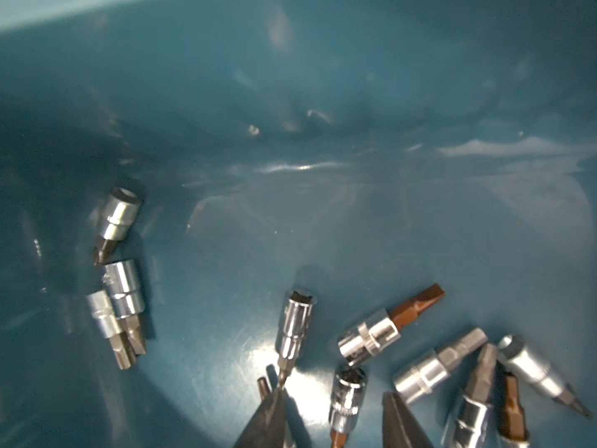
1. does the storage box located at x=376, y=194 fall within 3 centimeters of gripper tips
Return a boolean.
False
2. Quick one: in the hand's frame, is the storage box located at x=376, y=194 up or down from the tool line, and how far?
Up 6.1 centimeters
